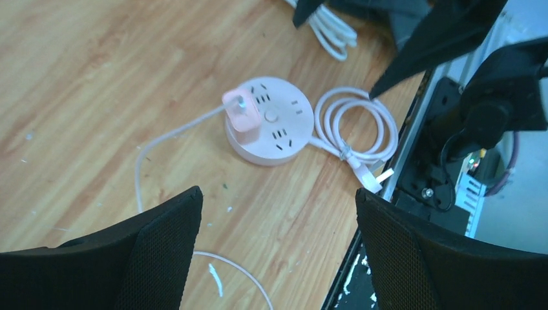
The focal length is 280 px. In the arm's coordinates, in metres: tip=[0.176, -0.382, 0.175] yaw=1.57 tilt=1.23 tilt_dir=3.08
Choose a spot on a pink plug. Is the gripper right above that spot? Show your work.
Pink plug: at (242, 111)
Spot straight below the gripper: (252, 226)
Gap right in the picture: about -0.021 m
Gap up in the picture: about 0.092 m
Picture right, in the arm's axes = (cos(yaw), sin(yaw)) = (cos(1.57), sin(1.57)) = (0.001, 1.000)
Picture up, in the arm's axes = (-sin(yaw), cos(yaw)) = (-1.000, 0.001)
Move = gap right * picture right + gap up * picture up = -0.021 * (0.001, 1.000) + 0.092 * (-1.000, 0.001) = (-0.092, -0.021) m
Target = tip + move = (0.176, -0.382) + (-0.092, -0.021) = (0.084, -0.403) m
Distance to move = sqrt((-0.092)^2 + (-0.021)^2) = 0.094 m
Lined up (within 0.02 m)? 0.094 >= 0.02, so no
